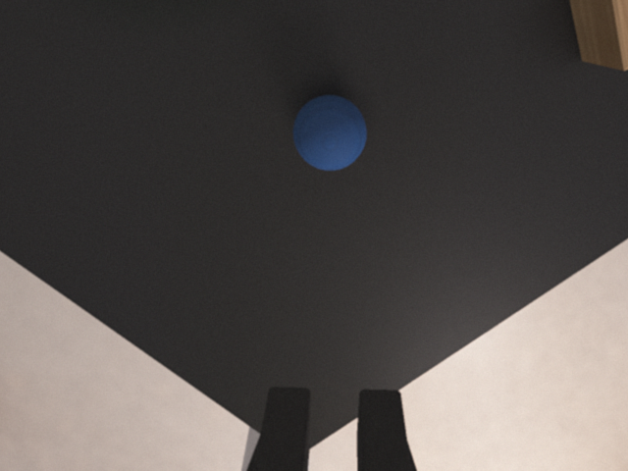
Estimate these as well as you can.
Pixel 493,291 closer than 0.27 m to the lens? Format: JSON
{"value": false}
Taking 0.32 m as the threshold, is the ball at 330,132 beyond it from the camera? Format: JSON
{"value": false}
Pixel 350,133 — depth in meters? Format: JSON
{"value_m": 0.256}
